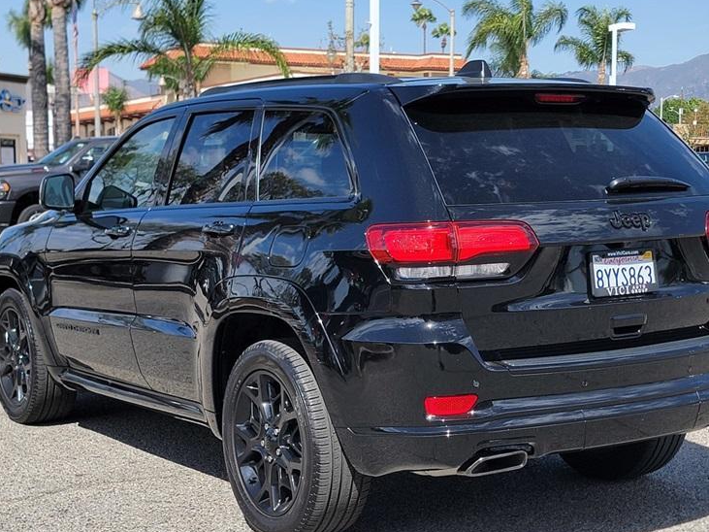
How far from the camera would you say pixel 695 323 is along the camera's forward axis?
4547 millimetres

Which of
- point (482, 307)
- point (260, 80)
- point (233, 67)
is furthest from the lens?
point (233, 67)

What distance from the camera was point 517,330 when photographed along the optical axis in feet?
13.4

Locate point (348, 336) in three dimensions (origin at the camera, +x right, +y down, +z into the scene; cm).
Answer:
(-2, 26, 412)

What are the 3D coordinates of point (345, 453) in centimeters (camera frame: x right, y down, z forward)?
(-3, 72, 428)

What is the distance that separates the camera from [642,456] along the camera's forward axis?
5.30m

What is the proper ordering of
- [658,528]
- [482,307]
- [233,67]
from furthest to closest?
1. [233,67]
2. [658,528]
3. [482,307]

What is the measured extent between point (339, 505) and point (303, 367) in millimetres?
564

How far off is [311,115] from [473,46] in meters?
38.3

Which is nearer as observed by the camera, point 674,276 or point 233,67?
point 674,276

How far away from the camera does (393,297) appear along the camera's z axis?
4.02 meters

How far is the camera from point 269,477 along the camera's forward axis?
4.69 m

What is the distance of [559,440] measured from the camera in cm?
411

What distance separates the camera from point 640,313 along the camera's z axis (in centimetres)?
433

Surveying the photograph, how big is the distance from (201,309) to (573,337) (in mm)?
1696

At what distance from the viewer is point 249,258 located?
467cm

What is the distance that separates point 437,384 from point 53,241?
325 cm

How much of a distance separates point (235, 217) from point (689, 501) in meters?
2.45

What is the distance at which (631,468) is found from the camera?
5363 millimetres

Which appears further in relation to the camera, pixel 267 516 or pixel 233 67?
pixel 233 67

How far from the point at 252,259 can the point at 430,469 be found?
1.18m

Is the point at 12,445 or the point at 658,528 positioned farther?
the point at 12,445

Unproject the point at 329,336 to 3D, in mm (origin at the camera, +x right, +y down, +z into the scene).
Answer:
(-94, 262, 4190)
